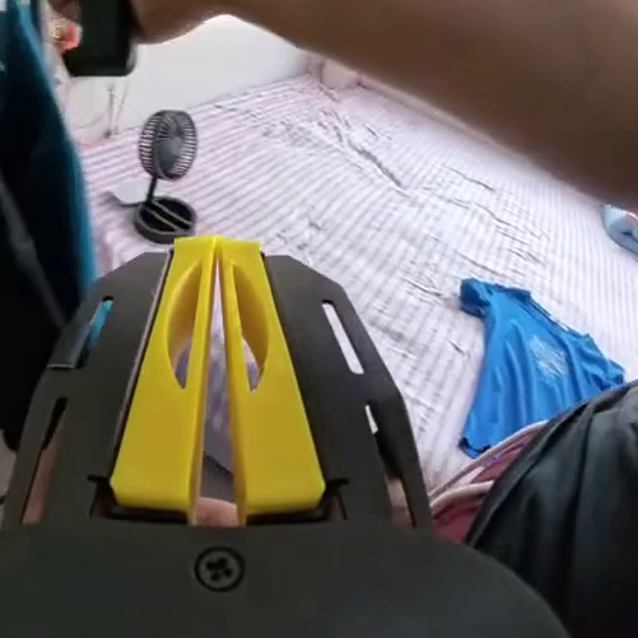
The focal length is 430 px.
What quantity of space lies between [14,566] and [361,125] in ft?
7.405

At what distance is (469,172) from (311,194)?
3.145 feet

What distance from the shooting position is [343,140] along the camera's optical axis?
1871 millimetres

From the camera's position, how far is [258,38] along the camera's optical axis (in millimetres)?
1817

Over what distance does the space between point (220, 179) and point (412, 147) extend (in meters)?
1.079

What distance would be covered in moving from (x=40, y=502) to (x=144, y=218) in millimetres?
1195

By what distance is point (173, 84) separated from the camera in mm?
1520

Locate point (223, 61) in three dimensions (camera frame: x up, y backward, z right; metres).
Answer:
(1.194, -1.713, -0.399)

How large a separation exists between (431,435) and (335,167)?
3.722ft

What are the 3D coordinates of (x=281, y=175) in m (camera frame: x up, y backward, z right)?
(0.538, -1.543, -0.130)

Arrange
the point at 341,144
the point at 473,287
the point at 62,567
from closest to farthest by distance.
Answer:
the point at 62,567, the point at 473,287, the point at 341,144

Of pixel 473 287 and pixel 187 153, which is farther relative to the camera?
pixel 473 287

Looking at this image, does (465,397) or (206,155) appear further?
(206,155)

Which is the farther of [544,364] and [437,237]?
[437,237]

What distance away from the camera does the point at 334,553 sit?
0.188ft

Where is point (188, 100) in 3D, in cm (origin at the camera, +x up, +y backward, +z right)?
(96.7, -166.4, -54.9)

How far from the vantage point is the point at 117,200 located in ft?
3.750

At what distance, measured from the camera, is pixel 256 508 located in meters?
0.067

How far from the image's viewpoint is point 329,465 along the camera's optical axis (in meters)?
0.074

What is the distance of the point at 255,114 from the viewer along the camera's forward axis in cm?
182.8

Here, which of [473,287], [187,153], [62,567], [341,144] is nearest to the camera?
[62,567]

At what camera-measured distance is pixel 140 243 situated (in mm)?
1068

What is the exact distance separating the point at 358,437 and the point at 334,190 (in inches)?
61.86
